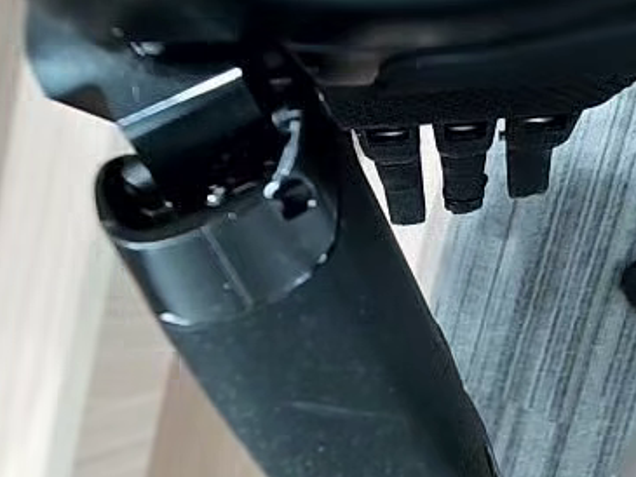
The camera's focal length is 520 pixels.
Query: What depth does the camera see pixel (584,439) at? I need it in metres. Number only.
Result: 0.559
Query: Which is more close to camera, pixel (520,32) or pixel (7,171)?
Result: pixel (520,32)
Query: Which one is less deep in the scene, pixel (114,154) or pixel (579,107)?
Result: pixel (579,107)
Query: So how far away from us is pixel (572,267) in this picture? I need it in metres. Number only.
Result: 0.577
Query: How far does the camera sit from pixel (220,350)? I need it in metres. Number only.
Result: 0.067
Query: In the actual world, pixel (579,107) is how far from pixel (220,350)? I need it in metres. Number only.
Result: 0.058
Query: What's the length of the vector from pixel (114,154) to pixel (584,439)? I need it in metres. Number only.
Result: 0.558
